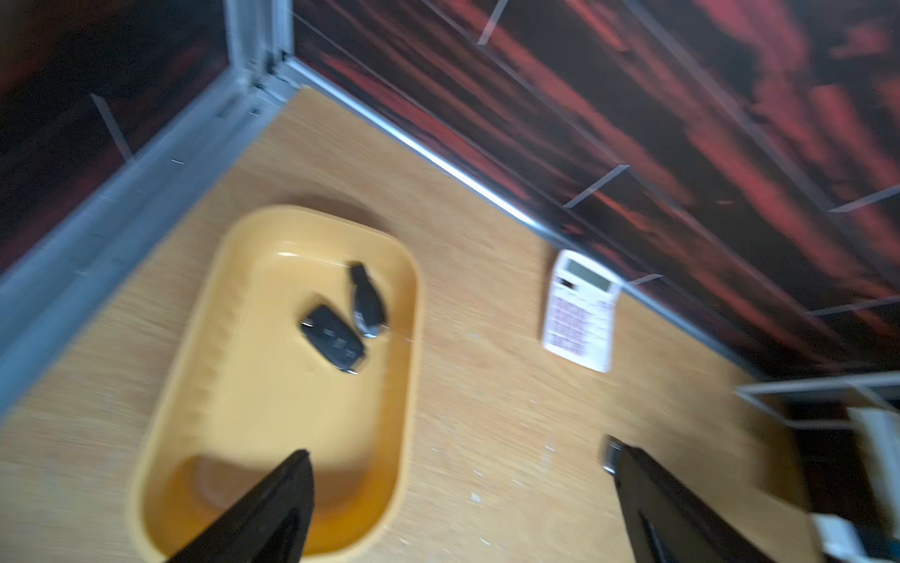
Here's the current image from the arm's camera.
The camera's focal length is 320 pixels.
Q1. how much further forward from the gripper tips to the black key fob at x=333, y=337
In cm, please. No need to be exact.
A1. 19 cm

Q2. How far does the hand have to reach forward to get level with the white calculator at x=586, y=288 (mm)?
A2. 376 mm

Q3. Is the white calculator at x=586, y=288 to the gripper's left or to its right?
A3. right

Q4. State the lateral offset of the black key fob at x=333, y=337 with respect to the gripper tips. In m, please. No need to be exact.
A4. left by 0.12 m

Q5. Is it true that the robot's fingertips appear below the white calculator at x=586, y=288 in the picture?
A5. yes

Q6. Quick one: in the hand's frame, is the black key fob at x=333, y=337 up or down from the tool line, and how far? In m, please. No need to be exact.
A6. down by 0.09 m

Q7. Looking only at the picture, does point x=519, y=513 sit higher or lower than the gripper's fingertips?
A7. lower

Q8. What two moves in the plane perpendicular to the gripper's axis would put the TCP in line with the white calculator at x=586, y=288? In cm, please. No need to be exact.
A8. right by 20 cm / down by 14 cm

